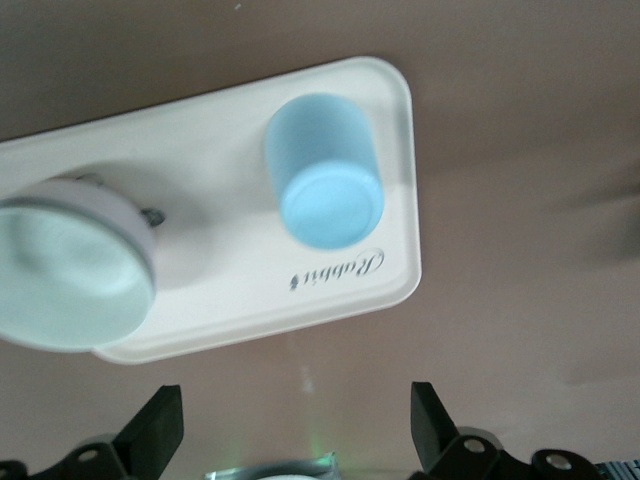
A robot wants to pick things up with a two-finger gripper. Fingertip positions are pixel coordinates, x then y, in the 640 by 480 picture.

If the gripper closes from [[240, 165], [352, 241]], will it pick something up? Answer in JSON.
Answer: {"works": true}

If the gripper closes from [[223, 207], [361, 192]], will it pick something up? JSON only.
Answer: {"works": false, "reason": "finger_hits_object"}

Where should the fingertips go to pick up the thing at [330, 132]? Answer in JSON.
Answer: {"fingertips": [[257, 193], [393, 154]]}

